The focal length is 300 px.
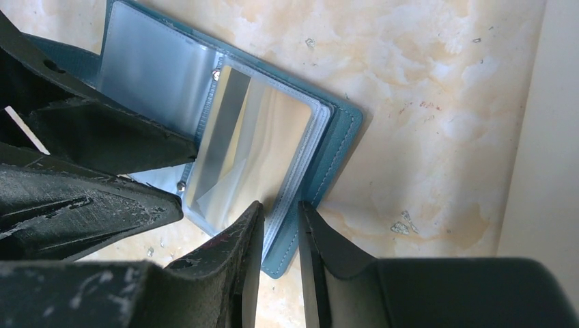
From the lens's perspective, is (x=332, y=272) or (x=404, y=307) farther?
(x=332, y=272)

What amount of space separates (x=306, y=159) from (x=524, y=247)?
9.6 centimetres

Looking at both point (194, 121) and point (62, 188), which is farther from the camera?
point (194, 121)

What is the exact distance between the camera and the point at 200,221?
0.18 metres

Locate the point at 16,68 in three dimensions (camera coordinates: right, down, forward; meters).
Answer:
(-0.124, -0.044, 0.133)

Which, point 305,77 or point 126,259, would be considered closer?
point 305,77

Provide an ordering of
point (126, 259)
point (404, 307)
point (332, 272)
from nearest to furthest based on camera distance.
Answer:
point (404, 307) < point (332, 272) < point (126, 259)

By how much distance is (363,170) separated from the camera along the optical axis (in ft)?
0.46

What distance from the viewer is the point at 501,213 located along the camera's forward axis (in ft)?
0.40

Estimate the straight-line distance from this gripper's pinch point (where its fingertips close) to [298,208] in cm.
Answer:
0.8

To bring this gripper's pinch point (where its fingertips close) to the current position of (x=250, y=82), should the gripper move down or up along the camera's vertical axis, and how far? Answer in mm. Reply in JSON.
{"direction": "up", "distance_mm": 62}

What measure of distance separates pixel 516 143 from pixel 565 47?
3.5 cm

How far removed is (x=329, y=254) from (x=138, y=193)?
84mm

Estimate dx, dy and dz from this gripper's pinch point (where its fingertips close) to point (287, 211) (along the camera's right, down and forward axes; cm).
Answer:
(0.3, 0.3, 0.5)

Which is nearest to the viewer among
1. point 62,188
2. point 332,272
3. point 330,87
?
point 332,272

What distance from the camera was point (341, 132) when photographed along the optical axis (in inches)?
5.41

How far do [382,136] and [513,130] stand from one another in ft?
0.16

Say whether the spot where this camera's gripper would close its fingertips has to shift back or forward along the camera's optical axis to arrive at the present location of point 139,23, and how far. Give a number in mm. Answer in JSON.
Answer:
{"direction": "forward", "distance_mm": 19}

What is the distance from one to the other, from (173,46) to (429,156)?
14.4 centimetres

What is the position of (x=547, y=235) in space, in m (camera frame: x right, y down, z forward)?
(0.099, 0.027, 0.113)

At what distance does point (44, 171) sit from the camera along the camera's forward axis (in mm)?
106

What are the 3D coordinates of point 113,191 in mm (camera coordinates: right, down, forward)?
(-71, 10, 117)

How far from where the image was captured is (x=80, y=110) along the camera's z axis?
145 mm

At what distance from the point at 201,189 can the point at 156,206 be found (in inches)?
1.94

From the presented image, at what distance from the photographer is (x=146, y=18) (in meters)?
0.17

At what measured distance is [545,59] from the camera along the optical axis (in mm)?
104

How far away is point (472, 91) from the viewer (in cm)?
11.7
